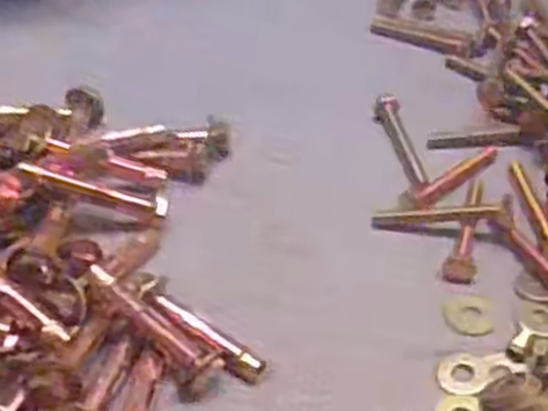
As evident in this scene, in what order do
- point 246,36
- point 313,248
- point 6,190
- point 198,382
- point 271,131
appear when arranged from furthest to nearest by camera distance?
point 246,36, point 271,131, point 313,248, point 6,190, point 198,382

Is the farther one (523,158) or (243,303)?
(523,158)

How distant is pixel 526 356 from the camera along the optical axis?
0.328 meters

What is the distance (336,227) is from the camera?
1.391 feet

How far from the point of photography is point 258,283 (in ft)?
1.278

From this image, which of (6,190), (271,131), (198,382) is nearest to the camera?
(198,382)

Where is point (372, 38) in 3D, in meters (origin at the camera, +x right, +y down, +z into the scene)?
(0.059, -0.098, 0.514)

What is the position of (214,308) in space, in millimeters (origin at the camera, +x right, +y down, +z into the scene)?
(-25, 44, 367)

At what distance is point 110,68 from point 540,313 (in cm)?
27.8

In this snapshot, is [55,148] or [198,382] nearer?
[198,382]

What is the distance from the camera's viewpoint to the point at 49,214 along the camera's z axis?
368 millimetres

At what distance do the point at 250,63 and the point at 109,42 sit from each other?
0.080 m

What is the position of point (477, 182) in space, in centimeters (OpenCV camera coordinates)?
(9.8, -1.1, 40.7)

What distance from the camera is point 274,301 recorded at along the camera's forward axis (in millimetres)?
380

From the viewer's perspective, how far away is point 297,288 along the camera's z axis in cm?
38.9

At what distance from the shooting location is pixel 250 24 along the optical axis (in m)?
0.531

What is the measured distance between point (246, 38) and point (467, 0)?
0.134 meters

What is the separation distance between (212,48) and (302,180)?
11.7 centimetres

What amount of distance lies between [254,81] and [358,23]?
0.248ft

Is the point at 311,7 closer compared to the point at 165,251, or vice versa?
the point at 165,251

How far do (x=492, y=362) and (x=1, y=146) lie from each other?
0.225 metres

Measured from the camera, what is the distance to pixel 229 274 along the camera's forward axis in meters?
0.388

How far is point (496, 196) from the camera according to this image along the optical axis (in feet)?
1.313
